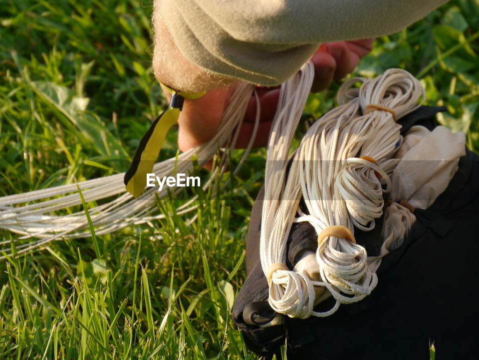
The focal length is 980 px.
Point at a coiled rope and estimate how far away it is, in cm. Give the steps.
Location: (331, 185)
Edge pixels: (291, 316), (363, 79)
Size in the image = sqrt((363 - 291)^2 + (316 - 79)^2) = 248 px
Physical size ≈ 21.5 cm
Distance from the camera = focal length * physical size / size in the image = 980 * 21.5 / 248 = 85.0 cm
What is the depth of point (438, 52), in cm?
117.5
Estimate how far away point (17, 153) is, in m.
1.087
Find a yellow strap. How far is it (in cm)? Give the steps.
Location: (153, 143)
Edge pixels: (128, 191), (180, 91)
Size in the image = sqrt((180 - 128)^2 + (191 - 91)^2) = 113 px
Physical size ≈ 10.6 cm
Distance from the camera = focal length * physical size / size in the image = 980 * 10.6 / 113 = 91.9 cm
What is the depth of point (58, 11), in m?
1.260
